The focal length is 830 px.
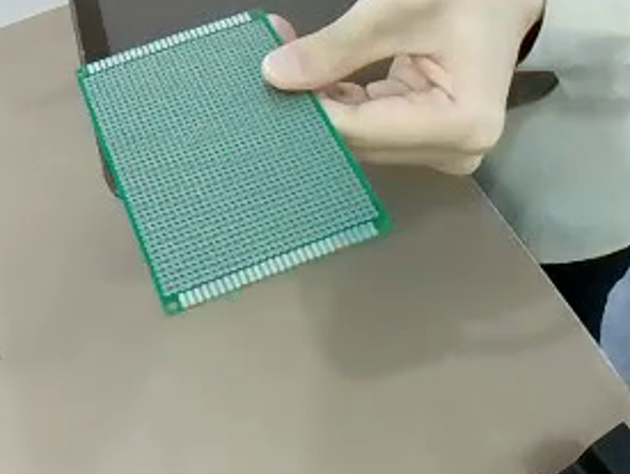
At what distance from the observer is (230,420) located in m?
0.569

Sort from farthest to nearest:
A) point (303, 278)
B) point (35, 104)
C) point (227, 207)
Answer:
point (35, 104), point (303, 278), point (227, 207)

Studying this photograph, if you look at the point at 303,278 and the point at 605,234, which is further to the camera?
the point at 605,234

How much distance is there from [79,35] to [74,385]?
256 millimetres

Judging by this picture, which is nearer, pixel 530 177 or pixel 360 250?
pixel 360 250

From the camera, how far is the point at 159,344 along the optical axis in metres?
0.606

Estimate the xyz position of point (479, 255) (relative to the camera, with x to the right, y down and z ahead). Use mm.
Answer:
(129, 14, 635)

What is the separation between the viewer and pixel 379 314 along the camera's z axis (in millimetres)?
609

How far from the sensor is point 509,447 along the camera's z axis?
54.5 cm

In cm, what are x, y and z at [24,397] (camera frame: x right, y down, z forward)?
(-22.2, 11.9, 58.7)

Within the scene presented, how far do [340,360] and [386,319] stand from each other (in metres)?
0.048

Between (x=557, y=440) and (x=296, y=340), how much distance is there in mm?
204

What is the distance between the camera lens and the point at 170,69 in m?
0.333

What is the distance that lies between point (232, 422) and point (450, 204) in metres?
0.250

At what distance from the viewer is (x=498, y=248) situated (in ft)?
2.092

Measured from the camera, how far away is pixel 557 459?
1.763 ft

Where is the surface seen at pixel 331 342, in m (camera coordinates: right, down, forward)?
(0.012, 0.077, 0.600)

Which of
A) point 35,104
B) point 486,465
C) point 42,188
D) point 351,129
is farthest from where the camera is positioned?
point 35,104

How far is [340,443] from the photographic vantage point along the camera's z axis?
1.820 ft

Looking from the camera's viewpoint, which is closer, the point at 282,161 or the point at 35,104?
the point at 282,161

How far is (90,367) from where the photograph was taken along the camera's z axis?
0.599 m

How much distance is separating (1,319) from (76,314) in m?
0.066

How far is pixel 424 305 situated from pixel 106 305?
247 mm
